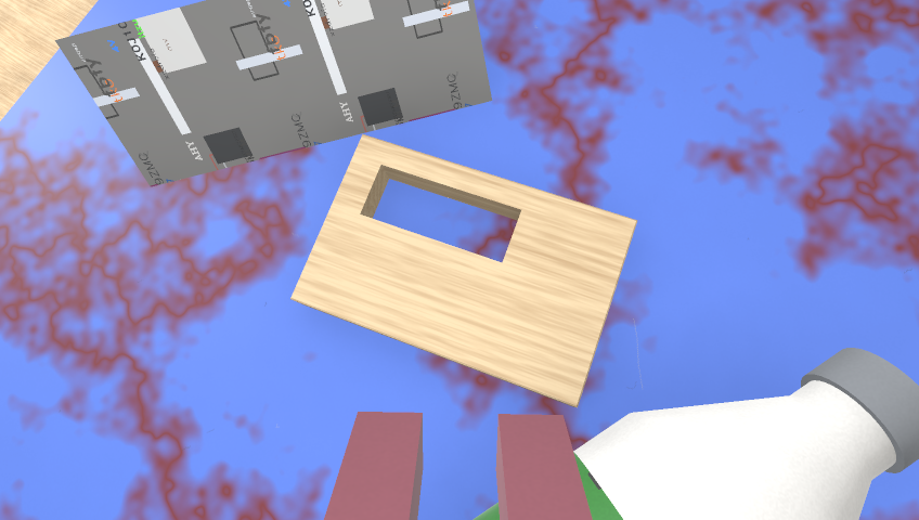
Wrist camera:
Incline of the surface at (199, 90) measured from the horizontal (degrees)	53
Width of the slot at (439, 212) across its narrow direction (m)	0.020
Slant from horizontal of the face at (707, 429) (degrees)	58
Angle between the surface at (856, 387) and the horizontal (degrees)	38
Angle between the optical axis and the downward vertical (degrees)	15
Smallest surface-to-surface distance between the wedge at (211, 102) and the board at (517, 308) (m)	0.007
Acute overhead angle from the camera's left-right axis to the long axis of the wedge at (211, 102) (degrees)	13
